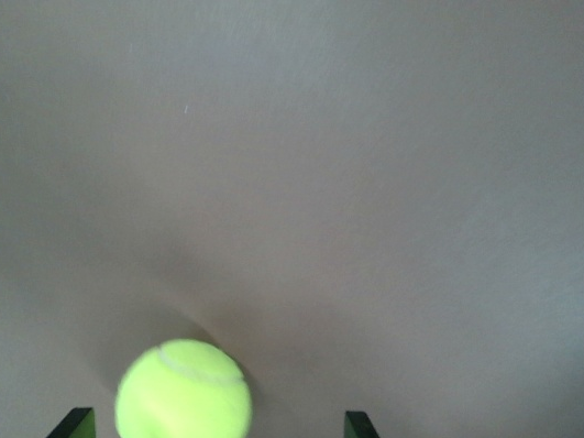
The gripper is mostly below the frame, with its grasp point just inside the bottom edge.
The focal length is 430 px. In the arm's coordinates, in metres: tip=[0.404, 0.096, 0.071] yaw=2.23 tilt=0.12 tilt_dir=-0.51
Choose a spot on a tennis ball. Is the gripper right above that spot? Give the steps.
Tennis ball: at (184, 398)
Going straight down, the gripper lands at: (239, 369)
Error right in the picture ≈ -0.021 m
Error up in the picture ≈ -0.003 m
Picture right, in the arm's axes = (cos(yaw), sin(yaw)) = (cos(2.23), sin(2.23)) = (-0.612, 0.790)
Picture up, in the arm's axes = (-sin(yaw), cos(yaw)) = (-0.790, -0.612)
Move = error right × picture right + error up × picture up = -0.021 × (-0.612, 0.790) + (-0.003) × (-0.790, -0.612) = (0.015, -0.015) m
Target = tip + move = (0.404, 0.096) + (0.015, -0.015) = (0.419, 0.081) m
Length of the move = √(0.015² + (-0.015)²) = 0.021 m
Lined up (within 0.02 m)? 0.021 ≥ 0.02, so no
